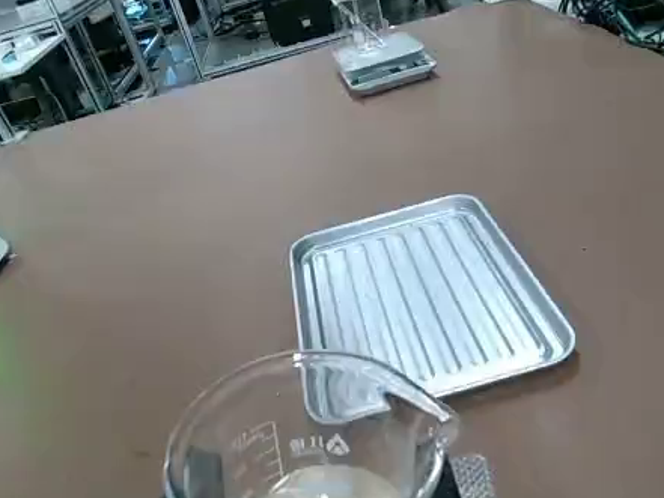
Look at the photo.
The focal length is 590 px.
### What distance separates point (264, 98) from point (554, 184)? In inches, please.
25.7 inches

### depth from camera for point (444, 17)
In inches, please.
50.3 inches

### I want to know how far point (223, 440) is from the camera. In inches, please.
5.9 inches

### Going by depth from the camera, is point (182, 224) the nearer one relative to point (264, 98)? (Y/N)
Y

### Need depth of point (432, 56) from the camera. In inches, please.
41.8 inches

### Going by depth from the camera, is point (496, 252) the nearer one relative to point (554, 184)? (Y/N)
Y

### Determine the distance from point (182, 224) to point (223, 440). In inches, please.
24.2 inches

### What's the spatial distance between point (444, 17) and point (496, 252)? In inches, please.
36.3 inches

